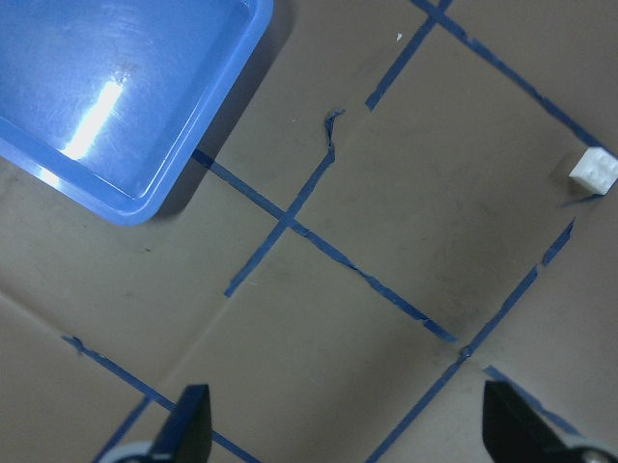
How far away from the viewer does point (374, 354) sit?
0.472 meters

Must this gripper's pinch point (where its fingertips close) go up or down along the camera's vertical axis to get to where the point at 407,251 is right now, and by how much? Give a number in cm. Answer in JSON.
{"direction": "up", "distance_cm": 3.8}

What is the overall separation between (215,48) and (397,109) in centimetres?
18.2

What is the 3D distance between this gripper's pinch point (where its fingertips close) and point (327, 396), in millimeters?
342

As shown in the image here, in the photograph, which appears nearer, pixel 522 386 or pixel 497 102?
pixel 497 102

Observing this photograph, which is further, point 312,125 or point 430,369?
point 430,369

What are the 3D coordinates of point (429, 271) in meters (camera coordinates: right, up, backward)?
(0.120, -0.041, -0.458)

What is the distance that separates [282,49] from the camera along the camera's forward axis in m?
0.424

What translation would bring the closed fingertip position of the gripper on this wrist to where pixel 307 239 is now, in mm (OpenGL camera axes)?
(-15, 49, -293)

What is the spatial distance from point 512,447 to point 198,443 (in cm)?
8.8

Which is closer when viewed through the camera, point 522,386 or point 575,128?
point 575,128

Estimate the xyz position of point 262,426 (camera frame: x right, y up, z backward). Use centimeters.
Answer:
(-5.3, -21.2, -48.7)

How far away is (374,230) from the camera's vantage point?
1.479ft

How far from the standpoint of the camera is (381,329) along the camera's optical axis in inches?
18.41

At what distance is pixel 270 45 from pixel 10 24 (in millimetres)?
248

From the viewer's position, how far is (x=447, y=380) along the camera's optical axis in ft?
1.564

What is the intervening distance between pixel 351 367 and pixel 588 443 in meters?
0.276

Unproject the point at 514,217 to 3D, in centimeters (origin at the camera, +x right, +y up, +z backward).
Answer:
(20.3, 1.4, -44.9)

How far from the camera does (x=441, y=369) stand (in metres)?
0.475

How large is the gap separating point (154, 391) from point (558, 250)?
445 mm

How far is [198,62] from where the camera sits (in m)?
0.427

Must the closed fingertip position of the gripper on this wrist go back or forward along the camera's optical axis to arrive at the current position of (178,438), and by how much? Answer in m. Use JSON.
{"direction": "back", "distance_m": 0.047}

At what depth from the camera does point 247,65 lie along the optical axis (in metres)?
0.427

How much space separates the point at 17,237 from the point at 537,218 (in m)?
0.525

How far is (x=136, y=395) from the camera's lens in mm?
482
